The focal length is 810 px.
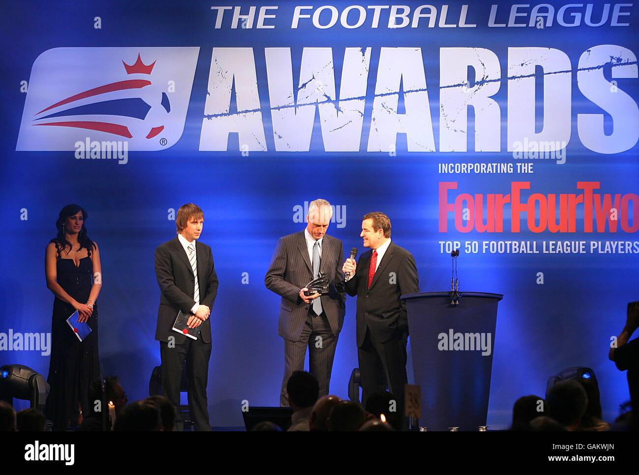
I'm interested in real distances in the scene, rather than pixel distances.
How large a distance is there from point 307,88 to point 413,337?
104 inches

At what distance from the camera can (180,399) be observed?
22.2 feet

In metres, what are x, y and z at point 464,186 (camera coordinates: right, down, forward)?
(1.29, -0.45, 7.17)

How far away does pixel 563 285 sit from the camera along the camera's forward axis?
7.18 m

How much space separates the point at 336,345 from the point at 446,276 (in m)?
1.15

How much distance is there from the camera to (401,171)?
23.6ft

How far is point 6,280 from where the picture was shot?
7207 mm

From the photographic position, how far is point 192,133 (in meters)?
7.25

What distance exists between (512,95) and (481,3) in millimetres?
863

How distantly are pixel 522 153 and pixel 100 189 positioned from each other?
377cm

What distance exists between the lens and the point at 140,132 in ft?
23.8

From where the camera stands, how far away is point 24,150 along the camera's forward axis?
7.22m

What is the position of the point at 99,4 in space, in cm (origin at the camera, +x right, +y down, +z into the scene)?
(-197, -209, 723)

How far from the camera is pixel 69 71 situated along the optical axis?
7.24 m

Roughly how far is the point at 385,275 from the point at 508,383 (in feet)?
5.68

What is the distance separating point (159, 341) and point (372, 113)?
2789 mm

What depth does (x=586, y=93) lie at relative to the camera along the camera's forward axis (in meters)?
7.17

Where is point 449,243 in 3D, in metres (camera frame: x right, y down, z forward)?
(1.15, 0.05, 7.18)
